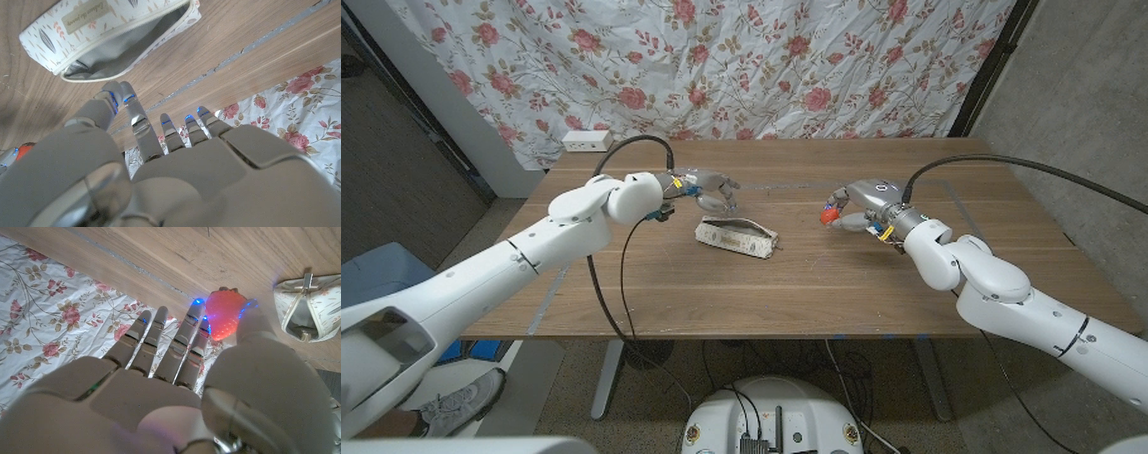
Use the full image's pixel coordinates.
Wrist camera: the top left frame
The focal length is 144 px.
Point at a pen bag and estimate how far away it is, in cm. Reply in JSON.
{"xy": [119, 31], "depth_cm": 14.0}
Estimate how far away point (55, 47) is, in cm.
15.7
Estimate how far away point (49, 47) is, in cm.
15.8
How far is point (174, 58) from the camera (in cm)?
25.4
